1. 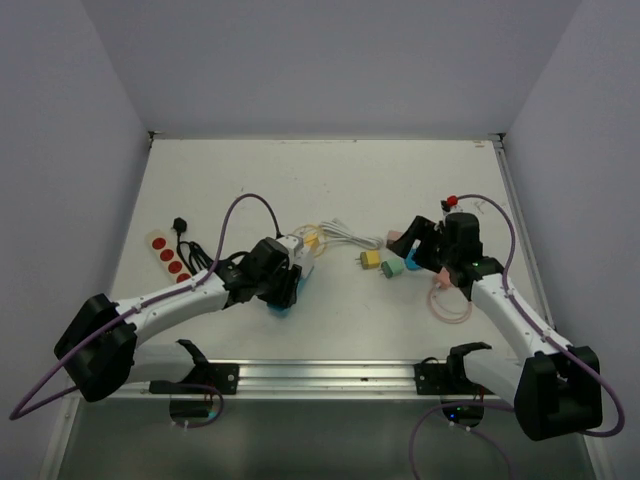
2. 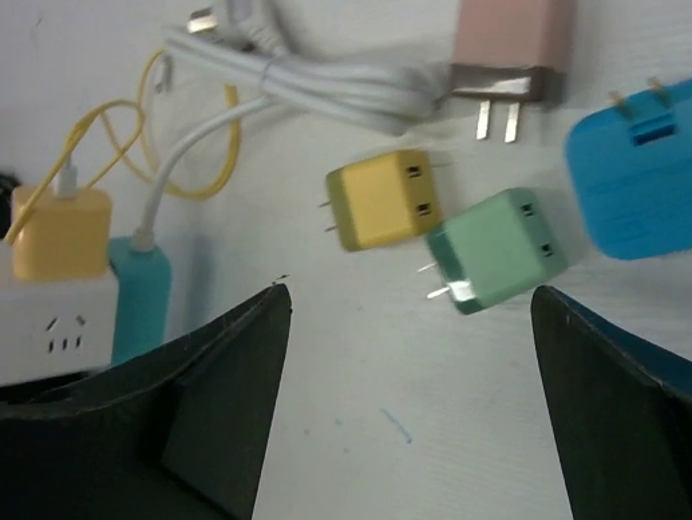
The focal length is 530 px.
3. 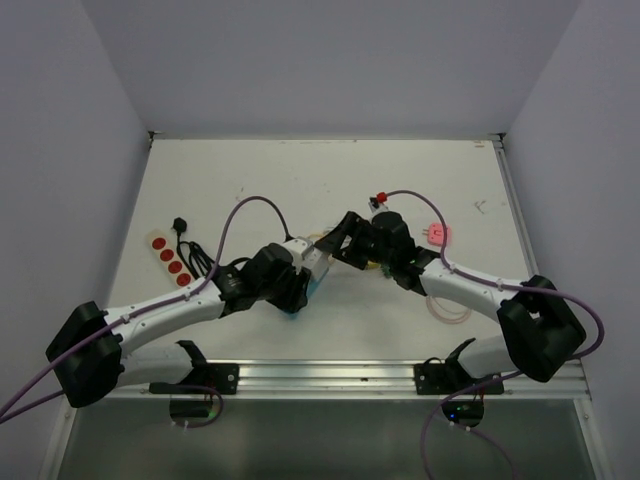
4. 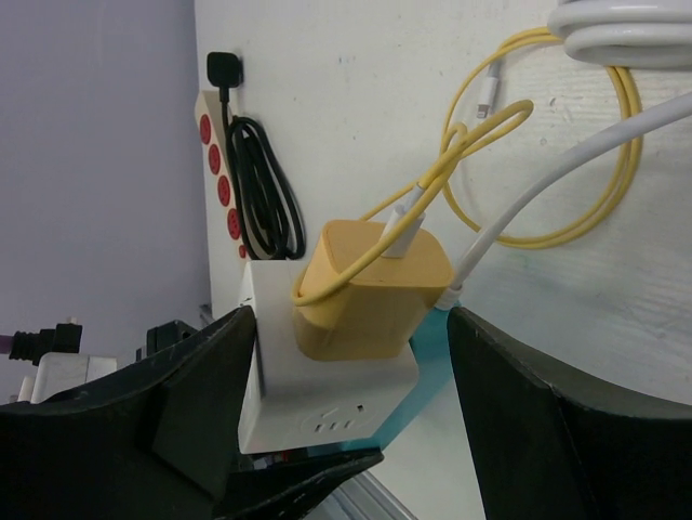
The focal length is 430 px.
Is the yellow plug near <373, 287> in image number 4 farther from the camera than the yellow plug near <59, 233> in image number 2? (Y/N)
N
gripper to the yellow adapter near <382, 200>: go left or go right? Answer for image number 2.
Left
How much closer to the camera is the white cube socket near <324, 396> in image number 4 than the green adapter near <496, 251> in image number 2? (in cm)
6.5cm
